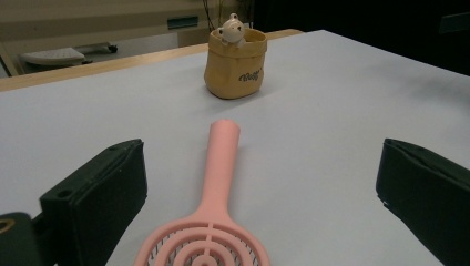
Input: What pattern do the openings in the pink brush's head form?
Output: Concentric rings
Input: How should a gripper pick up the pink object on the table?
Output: Grip it around the middle of its straight handle, keeping clear of the bristles.
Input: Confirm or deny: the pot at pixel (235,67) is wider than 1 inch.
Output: yep
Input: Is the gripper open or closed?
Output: The gripper is open, with its two jaws wide apart.
